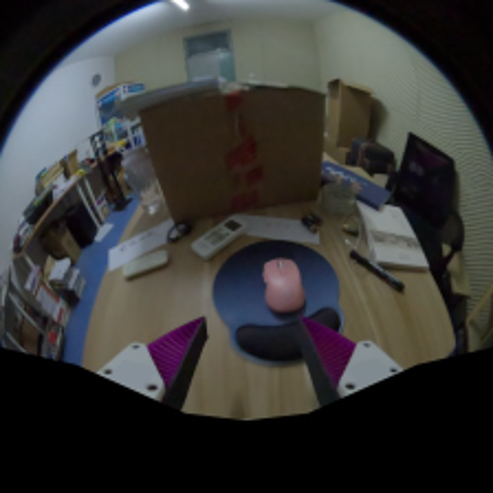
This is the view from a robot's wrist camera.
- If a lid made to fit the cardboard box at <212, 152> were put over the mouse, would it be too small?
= no
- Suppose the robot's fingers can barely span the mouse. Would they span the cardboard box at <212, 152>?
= no
